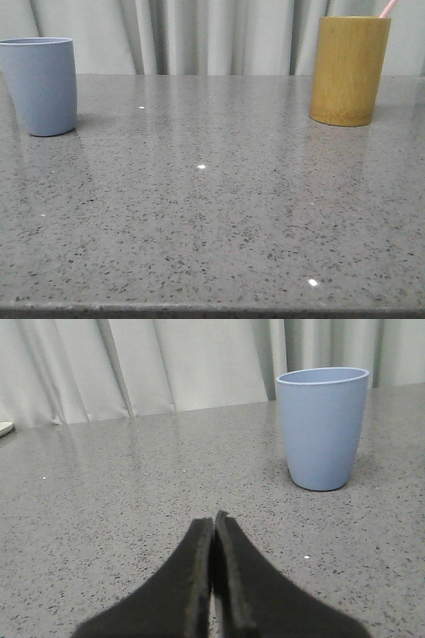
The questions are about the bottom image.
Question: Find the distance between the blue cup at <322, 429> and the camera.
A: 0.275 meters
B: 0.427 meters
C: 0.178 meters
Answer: A

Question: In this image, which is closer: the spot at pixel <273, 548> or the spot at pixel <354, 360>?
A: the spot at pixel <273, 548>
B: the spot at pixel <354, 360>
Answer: A

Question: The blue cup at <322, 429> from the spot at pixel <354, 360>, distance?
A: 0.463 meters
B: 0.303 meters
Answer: A

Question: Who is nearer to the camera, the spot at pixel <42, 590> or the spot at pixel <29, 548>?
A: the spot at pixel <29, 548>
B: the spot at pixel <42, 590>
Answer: B

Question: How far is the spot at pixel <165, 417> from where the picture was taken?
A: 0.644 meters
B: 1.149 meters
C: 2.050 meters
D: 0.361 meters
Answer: A

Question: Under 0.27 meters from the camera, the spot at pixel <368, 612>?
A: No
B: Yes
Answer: B

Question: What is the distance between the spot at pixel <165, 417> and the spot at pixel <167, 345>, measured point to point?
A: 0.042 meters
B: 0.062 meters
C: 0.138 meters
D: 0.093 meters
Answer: C

